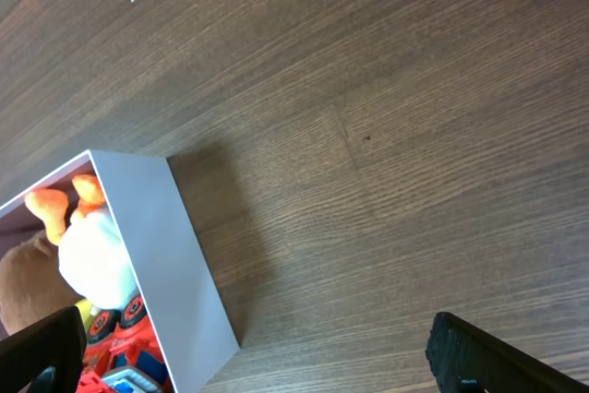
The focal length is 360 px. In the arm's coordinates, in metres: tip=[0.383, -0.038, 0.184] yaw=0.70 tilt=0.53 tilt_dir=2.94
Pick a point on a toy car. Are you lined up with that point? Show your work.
Toy car: pixel (124, 360)
Where the gripper would land: (349, 235)
Offset right in the image ≈ -0.155 m
Offset up in the image ≈ -0.093 m
Image right, in the arm's axes = (cos(yaw), sin(yaw)) = (cos(0.70), sin(0.70)) = (0.765, 0.644)
Image up, in the arm's axes = (-sin(yaw), cos(yaw)) = (-0.644, 0.765)
Move = offset right × image right + offset up × image up = -0.155 × (0.765, 0.644) + (-0.093) × (-0.644, 0.765) = (-0.059, -0.171) m
New position = tip + move = (0.383, -0.038) + (-0.059, -0.171) = (0.324, -0.209) m
Length of the move = √((-0.059)² + (-0.171)²) = 0.181 m
Lined up (within 0.02 m)? 0.181 ≥ 0.02, so no
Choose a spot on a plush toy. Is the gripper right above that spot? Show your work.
Plush toy: pixel (95, 268)
Where the gripper would land: (349, 235)
Offset right in the image ≈ -0.191 m
Offset up in the image ≈ -0.028 m
Image right, in the arm's axes = (cos(yaw), sin(yaw)) = (cos(0.70), sin(0.70)) = (0.765, 0.644)
Image up, in the arm's axes = (-sin(yaw), cos(yaw)) = (-0.644, 0.765)
Move = offset right × image right + offset up × image up = -0.191 × (0.765, 0.644) + (-0.028) × (-0.644, 0.765) = (-0.128, -0.144) m
New position = tip + move = (0.383, -0.038) + (-0.128, -0.144) = (0.255, -0.182) m
Length of the move = √((-0.128)² + (-0.144)²) = 0.193 m
Lined up (within 0.02 m)? 0.193 ≥ 0.02, so no
